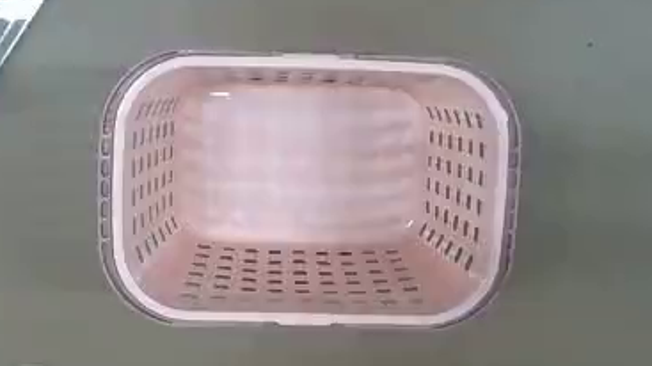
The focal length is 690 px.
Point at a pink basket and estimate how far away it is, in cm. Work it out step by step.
Pixel: (306, 59)
Opposite edges: (98, 188), (517, 192)
Span in the image = √((517 - 98)² + (192 - 188)²) = 419 px
Physical span ≈ 30.1 cm
Distance from the camera = focal length · physical span / span in the image = 690 · 30.1 / 419 = 49.6 cm
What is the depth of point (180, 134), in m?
0.648
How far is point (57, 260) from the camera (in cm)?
67.2
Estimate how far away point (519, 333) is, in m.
0.696
